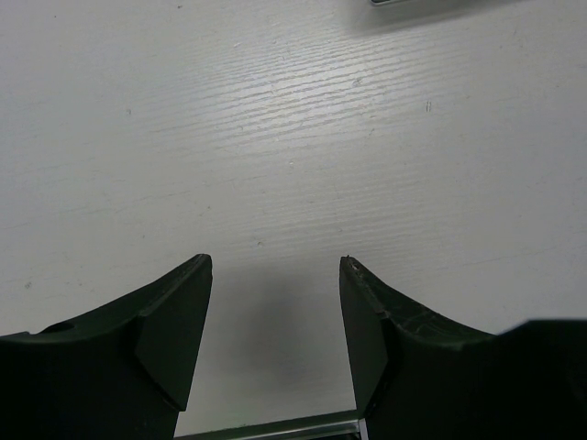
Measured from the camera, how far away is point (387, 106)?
0.764 feet

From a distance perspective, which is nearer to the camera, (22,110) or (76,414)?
(76,414)

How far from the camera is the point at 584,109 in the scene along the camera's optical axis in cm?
23.0

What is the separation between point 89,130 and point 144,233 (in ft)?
0.255

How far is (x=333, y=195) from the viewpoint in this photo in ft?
0.791

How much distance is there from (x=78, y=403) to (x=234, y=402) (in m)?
0.226

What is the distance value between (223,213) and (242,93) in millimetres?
79

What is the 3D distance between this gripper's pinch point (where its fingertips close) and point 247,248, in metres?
0.100

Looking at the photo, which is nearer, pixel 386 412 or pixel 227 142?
pixel 386 412

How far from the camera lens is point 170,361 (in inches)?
3.97

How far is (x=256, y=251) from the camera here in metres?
0.247

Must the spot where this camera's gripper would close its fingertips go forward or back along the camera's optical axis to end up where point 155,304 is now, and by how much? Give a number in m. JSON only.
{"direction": "back", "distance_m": 0.058}

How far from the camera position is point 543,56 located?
22.6 centimetres

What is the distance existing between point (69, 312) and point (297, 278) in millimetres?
167

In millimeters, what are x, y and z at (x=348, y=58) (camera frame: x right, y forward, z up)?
(39, 230, 106)

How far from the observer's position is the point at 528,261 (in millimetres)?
243

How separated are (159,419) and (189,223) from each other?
16.5 centimetres

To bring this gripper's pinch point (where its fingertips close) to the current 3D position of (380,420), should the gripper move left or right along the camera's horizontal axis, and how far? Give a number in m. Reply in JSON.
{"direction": "right", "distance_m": 0.027}

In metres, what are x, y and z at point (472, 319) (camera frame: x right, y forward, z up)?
(0.130, 0.249, -0.067)

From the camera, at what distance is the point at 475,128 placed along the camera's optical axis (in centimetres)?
23.3

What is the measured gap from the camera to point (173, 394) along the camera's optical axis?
0.104m

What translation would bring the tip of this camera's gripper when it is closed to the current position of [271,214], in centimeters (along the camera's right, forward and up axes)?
(-0.5, 9.5, 2.3)

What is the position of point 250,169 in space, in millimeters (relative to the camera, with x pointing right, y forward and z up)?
(-24, 240, 36)

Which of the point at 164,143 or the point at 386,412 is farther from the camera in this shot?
the point at 164,143

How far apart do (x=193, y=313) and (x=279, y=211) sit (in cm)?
12.9
